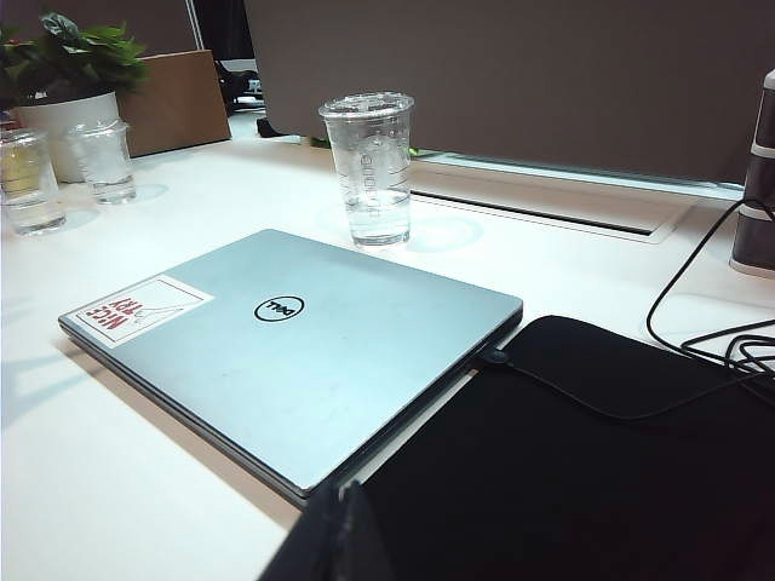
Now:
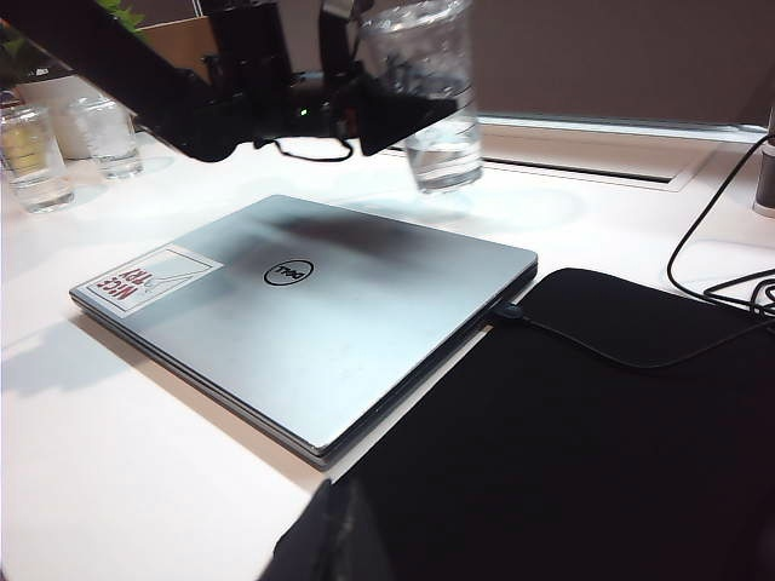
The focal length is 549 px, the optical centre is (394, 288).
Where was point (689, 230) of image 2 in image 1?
[669, 283]
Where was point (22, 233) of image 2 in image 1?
[11, 255]
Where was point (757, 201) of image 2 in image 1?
[733, 258]
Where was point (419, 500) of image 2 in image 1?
[403, 545]
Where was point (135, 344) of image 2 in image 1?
[122, 375]
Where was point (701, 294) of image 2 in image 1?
[679, 347]
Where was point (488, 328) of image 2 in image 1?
[474, 372]
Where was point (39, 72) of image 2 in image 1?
[38, 95]
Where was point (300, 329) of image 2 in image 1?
[290, 367]
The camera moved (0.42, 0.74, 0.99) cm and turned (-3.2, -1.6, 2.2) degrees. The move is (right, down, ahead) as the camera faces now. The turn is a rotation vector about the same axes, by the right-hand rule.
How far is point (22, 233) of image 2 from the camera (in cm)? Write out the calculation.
In image 1: (11, 255)
Lens distortion: small
Corrected for the turn = (11, 255) rotated by (3.2, 1.6, -2.2) degrees = (30, 239)
Parallax in x = 30 - 22 = 8 px, too small to triangulate
Depth by eye ~ 67.3 cm
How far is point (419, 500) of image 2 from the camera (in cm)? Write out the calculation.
In image 1: (403, 545)
Lens distortion: small
Corrected for the turn = (403, 545) rotated by (3.2, 1.6, -2.2) degrees = (427, 508)
Parallax in x = 427 - 419 = 8 px, too small to triangulate
Depth by eye ~ 25.1 cm
